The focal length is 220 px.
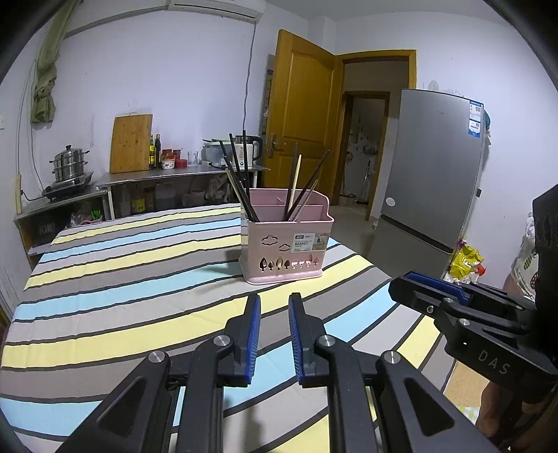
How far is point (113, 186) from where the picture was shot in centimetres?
109.8

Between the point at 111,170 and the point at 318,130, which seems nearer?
the point at 111,170

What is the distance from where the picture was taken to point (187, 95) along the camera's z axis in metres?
1.285

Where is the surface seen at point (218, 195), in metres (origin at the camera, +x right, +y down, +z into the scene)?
(-0.464, -0.387, 1.660)

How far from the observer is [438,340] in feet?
0.817

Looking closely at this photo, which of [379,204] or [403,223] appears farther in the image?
[379,204]

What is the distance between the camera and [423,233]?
36.35 inches

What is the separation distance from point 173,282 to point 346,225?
8.747 feet

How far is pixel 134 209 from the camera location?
4.315ft

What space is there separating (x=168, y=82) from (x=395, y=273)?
2.084 metres

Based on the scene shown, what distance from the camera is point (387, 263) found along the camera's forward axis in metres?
1.149

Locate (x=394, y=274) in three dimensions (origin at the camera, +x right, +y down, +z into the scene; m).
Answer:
(0.694, 0.181, 1.118)

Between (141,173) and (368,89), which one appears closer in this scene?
(141,173)

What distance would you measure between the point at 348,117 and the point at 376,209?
1607 millimetres

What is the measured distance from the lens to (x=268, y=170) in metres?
1.624

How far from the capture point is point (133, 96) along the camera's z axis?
1035 mm

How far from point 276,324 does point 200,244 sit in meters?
0.265

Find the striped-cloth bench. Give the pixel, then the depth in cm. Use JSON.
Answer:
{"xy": [122, 279], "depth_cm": 31.0}
